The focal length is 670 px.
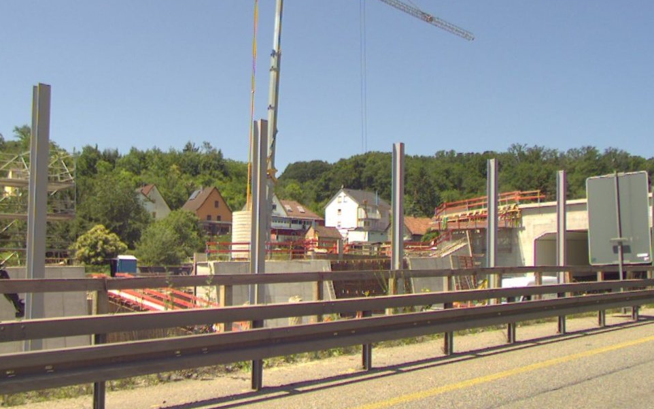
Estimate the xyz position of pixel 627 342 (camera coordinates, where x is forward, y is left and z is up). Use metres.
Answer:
(11.85, -4.71, -2.16)

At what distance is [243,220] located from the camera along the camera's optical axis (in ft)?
185

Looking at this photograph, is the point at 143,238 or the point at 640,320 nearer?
the point at 640,320

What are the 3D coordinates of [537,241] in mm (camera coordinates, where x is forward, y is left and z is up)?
(62994, -17716, -3160)

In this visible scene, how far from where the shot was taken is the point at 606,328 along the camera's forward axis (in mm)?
14053

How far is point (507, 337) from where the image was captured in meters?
11.9

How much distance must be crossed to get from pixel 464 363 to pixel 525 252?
56293 millimetres

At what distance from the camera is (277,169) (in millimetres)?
60070

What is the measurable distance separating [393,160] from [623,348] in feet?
25.9

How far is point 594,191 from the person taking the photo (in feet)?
57.4

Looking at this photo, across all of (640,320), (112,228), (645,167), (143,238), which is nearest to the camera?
(640,320)

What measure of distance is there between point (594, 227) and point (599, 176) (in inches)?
45.5

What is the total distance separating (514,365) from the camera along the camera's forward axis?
9.16 meters

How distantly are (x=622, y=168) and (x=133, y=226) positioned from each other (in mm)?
63761

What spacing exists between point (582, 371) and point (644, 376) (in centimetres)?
64

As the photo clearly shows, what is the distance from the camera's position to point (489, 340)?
11673 mm

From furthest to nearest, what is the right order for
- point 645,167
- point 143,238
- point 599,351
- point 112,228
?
point 112,228 > point 143,238 > point 645,167 > point 599,351

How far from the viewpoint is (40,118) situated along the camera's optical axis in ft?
33.5

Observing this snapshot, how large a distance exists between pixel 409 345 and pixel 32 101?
7040 millimetres

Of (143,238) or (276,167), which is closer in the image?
(276,167)

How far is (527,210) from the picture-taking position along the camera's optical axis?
63884mm

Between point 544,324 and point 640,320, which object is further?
point 640,320

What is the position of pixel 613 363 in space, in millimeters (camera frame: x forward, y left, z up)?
(9656, -3679, -2033)
